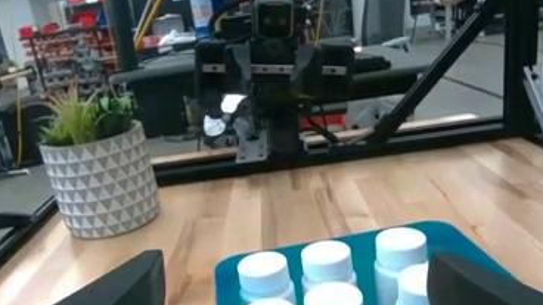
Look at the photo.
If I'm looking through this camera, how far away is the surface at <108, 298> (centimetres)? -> around 7.7 centimetres
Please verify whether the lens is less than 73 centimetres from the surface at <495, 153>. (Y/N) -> Y
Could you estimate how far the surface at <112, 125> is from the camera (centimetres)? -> around 56.1 centimetres
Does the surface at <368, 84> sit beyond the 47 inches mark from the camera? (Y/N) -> N
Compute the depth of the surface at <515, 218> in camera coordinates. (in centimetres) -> around 43.2 centimetres
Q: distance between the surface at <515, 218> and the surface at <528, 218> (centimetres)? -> around 1.1 centimetres
